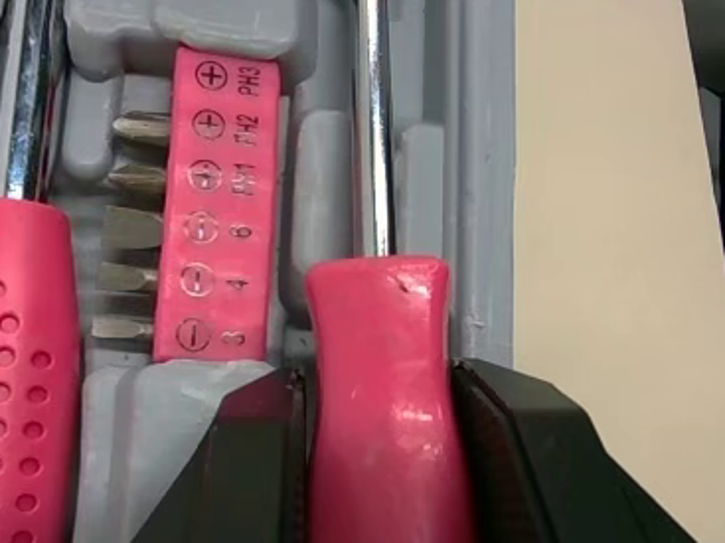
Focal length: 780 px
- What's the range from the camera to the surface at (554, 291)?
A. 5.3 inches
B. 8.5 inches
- A. 5.3 inches
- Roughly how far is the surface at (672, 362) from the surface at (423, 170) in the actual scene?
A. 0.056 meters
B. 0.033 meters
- A. 0.056 meters
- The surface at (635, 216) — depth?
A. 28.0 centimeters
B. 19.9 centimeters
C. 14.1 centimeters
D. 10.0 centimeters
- C. 14.1 centimeters
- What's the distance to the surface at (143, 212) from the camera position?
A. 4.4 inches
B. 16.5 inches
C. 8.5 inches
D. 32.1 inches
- A. 4.4 inches
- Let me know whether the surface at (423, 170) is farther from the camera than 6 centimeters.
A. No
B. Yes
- B. Yes
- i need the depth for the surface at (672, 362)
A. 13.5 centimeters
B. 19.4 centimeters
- A. 13.5 centimeters
